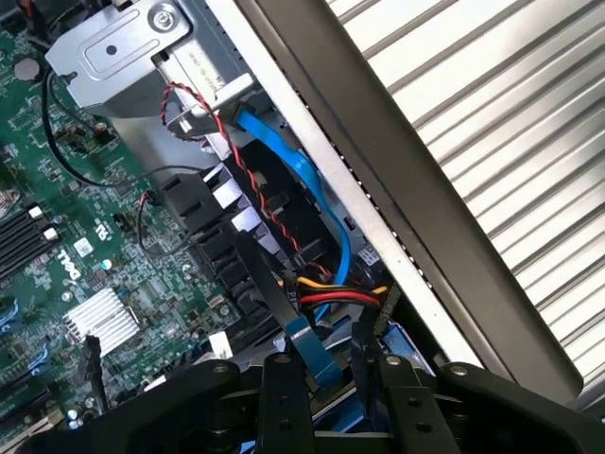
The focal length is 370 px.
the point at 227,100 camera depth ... 6.8 in
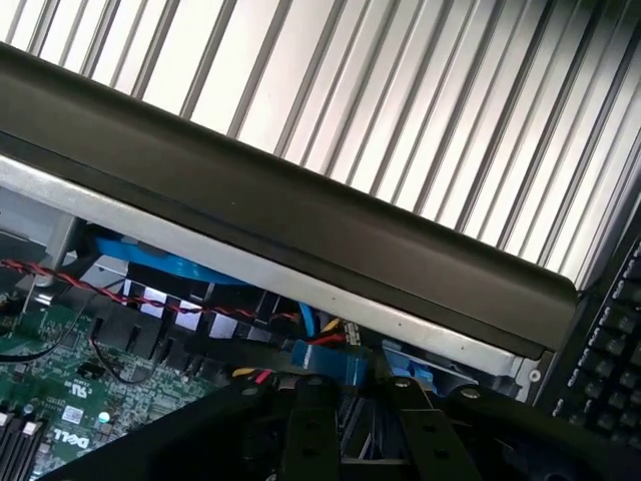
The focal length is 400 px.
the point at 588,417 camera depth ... 12.5 in
